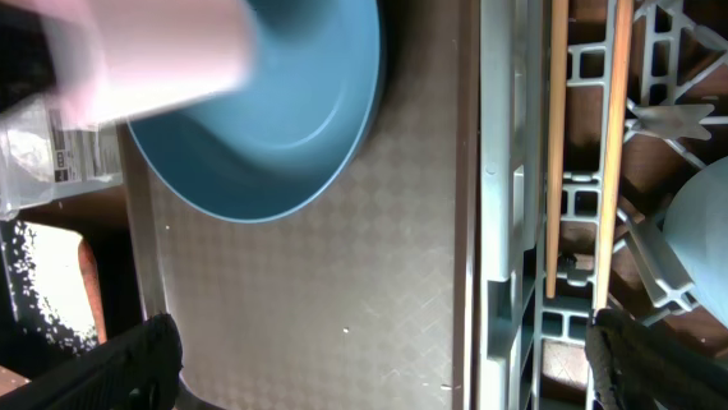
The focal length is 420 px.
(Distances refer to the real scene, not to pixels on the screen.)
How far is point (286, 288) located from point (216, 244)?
7.4cm

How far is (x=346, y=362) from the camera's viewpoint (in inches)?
12.17

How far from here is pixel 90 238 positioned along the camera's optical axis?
42.7 centimetres

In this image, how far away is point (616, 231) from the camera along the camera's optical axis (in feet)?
0.659

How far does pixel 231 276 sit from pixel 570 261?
255 millimetres

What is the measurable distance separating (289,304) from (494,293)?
20.6 centimetres

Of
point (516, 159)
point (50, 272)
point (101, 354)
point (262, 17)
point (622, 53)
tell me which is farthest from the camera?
point (50, 272)

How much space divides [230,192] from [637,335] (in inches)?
10.07

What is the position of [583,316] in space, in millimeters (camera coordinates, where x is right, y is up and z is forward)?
(115, -58, 213)

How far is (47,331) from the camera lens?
1.657 feet

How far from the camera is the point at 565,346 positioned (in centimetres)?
23.3

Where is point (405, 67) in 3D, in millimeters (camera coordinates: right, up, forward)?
(25, 82, 243)

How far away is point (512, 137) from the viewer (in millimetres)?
137

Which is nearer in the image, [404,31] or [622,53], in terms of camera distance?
[622,53]

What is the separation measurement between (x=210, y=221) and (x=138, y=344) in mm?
274

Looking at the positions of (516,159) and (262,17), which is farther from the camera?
(262,17)

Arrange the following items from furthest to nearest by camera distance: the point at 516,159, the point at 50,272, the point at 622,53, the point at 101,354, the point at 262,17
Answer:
the point at 50,272 > the point at 262,17 > the point at 622,53 > the point at 516,159 > the point at 101,354

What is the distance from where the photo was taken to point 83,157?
13.35 inches

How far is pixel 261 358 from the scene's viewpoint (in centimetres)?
35.0

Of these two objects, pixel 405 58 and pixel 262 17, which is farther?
pixel 262 17

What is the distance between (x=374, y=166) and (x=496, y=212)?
0.134m

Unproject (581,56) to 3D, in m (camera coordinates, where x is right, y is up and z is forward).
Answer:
(0.104, 0.071, 0.192)

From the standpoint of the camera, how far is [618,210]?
0.652ft
